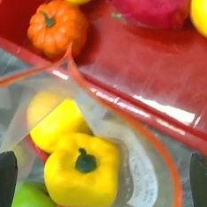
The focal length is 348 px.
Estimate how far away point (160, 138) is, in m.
0.44
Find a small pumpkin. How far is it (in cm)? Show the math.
Location: (57, 28)
Edge pixels: (32, 17), (85, 43)
Span in the image = √((85 − 32)² + (43 − 17)²) = 59 px
Actual span ≈ 7.8 cm
Depth = focal length × actual span / span in the image = 348 × 7.8 / 59 = 46.0 cm
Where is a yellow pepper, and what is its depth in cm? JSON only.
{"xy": [81, 171], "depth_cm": 31.9}
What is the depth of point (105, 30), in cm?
47.7
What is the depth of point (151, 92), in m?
0.45
